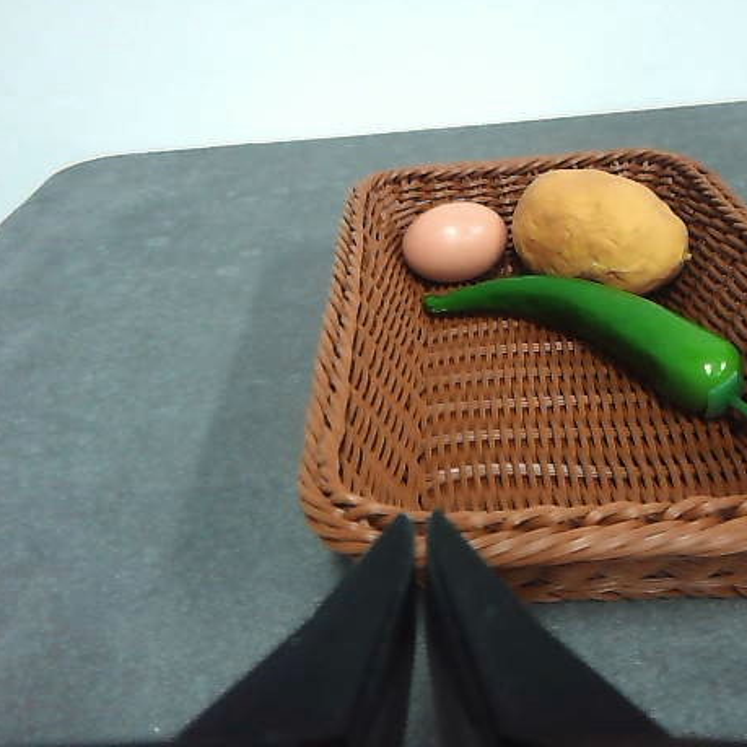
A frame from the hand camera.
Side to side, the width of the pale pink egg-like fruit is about 5.6 centimeters.
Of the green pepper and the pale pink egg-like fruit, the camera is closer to the green pepper.
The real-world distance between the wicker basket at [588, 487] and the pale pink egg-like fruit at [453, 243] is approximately 16.7 centimeters.
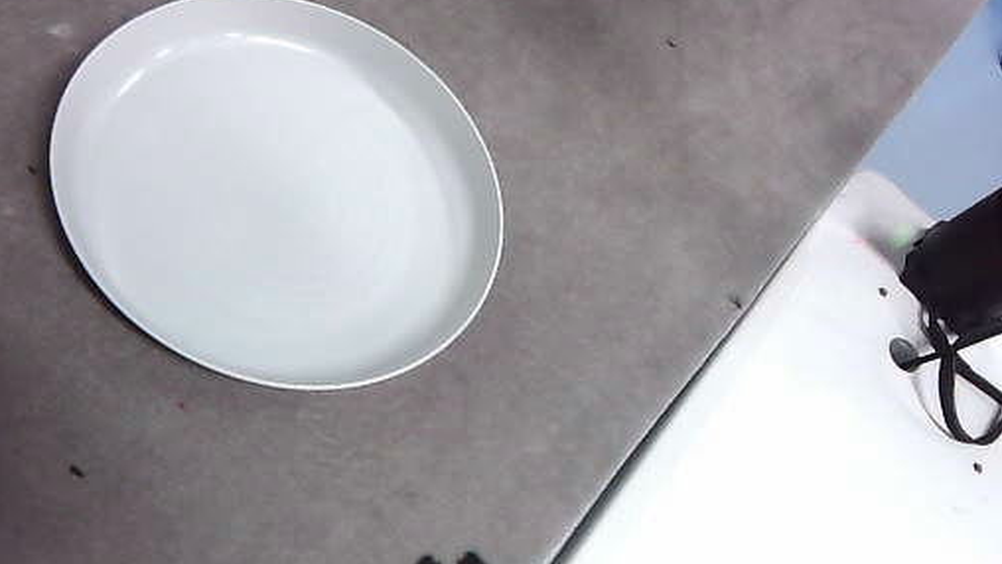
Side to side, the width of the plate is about 18.7 centimeters.
